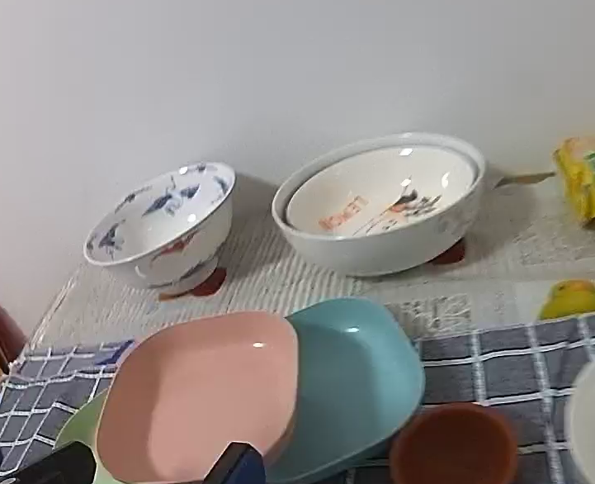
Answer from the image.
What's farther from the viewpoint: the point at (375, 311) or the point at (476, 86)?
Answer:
the point at (476, 86)
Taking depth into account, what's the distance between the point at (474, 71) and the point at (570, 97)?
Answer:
11.0 centimeters
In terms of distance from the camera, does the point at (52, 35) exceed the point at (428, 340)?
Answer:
yes
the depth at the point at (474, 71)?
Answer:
49.0 centimeters
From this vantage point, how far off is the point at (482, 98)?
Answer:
50.4 centimeters
